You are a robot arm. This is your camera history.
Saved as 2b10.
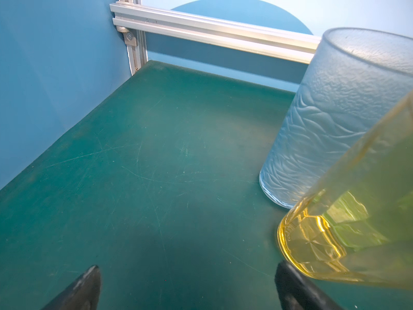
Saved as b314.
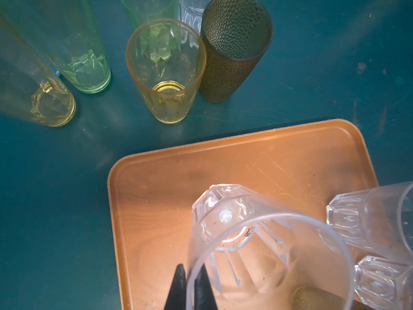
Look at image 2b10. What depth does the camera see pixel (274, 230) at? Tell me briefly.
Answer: Maybe 18.4 cm.
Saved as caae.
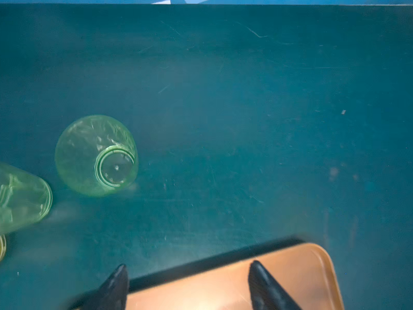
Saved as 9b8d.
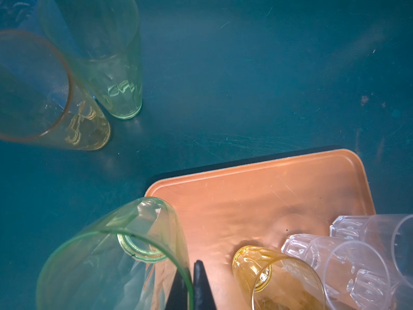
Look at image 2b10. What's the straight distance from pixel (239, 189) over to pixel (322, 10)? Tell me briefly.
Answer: Somewhere around 30.5 cm.
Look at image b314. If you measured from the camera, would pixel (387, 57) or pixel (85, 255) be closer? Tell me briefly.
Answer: Closer: pixel (85, 255)
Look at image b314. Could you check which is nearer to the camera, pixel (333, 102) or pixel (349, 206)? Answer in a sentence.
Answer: The nearer one is pixel (349, 206).
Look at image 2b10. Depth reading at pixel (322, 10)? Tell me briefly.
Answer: About 31.6 cm from the camera.
